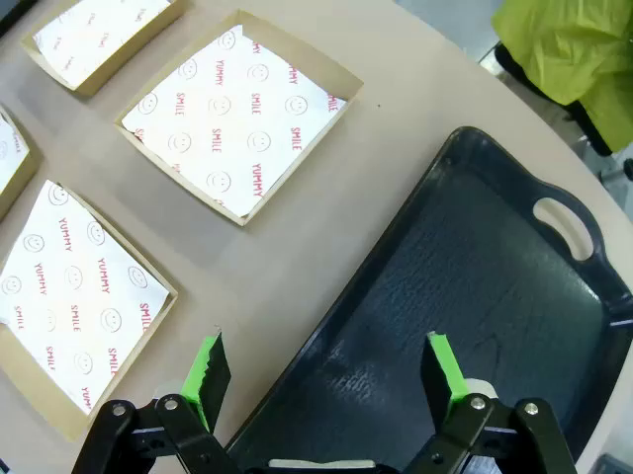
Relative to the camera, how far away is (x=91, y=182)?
0.800 ft

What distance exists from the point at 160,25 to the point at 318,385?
334 mm

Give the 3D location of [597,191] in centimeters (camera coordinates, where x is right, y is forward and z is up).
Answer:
(31.5, 31.2, 6.1)

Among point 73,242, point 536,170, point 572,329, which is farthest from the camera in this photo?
point 536,170

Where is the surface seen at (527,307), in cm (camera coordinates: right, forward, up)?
(18.1, 26.9, -5.4)

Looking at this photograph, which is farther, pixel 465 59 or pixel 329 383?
pixel 465 59

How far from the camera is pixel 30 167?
22.6 cm

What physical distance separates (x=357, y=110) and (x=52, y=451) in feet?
1.28

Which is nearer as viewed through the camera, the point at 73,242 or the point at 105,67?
the point at 73,242

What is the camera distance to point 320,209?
0.866ft

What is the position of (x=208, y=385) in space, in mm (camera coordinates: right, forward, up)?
(-35, 106, -45)

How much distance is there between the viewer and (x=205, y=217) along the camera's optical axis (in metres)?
0.25

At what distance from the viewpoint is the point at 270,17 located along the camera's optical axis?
28.9 centimetres

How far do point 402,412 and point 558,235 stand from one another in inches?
8.48

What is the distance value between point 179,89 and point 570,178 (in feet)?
1.27

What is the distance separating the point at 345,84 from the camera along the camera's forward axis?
0.28 metres

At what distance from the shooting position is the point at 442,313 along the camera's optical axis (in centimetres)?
25.8

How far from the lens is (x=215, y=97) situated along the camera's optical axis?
0.879 ft

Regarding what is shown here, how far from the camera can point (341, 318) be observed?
0.797 ft

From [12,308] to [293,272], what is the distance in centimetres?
24.0

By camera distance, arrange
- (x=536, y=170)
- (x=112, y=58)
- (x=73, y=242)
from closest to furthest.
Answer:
(x=73, y=242) < (x=112, y=58) < (x=536, y=170)

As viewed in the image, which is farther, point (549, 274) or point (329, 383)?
point (549, 274)

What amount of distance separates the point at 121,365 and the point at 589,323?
418 millimetres
